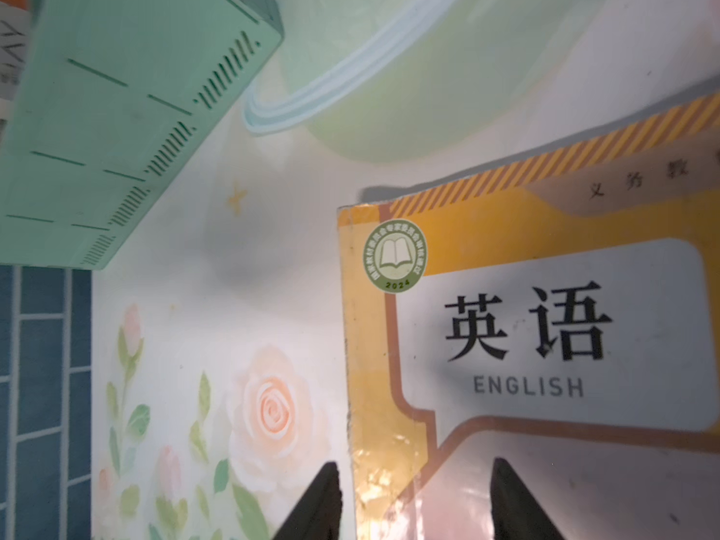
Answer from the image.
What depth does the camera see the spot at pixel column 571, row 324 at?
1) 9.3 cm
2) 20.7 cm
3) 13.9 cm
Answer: 1
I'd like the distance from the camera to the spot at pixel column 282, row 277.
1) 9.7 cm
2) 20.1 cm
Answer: 2
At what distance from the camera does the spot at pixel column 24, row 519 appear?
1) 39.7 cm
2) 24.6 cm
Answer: 1
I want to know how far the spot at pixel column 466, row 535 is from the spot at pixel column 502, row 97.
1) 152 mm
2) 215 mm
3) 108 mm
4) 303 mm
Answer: 1
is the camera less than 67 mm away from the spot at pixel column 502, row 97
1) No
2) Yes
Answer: 1
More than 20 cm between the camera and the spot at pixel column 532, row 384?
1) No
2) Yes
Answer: 1
